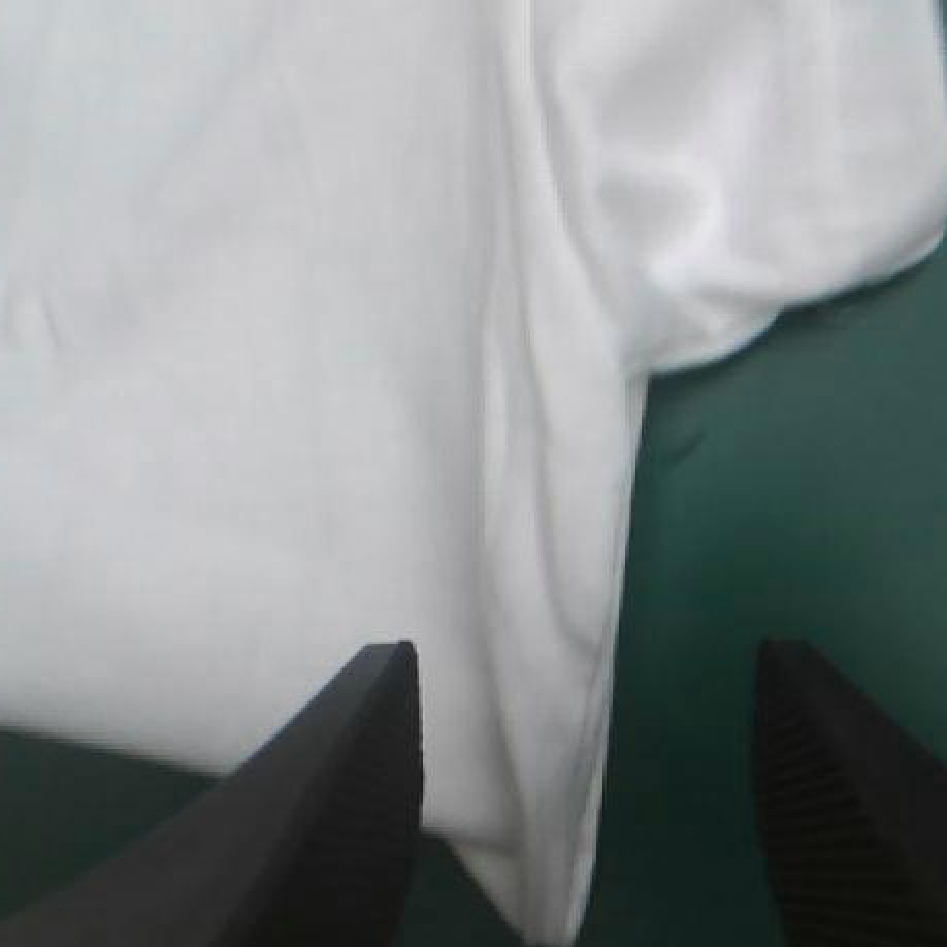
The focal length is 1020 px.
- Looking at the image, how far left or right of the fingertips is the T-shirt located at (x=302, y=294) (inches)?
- Left: 1.8 in.
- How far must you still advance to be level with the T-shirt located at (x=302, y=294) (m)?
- 0.067 m.
